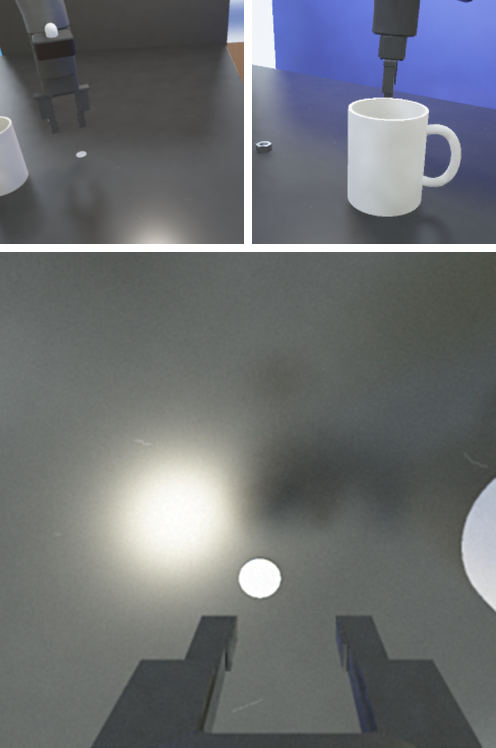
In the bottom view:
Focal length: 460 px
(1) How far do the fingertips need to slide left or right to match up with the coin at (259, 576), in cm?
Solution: Left: 1.3 centimeters
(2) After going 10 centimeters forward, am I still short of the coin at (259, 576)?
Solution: No
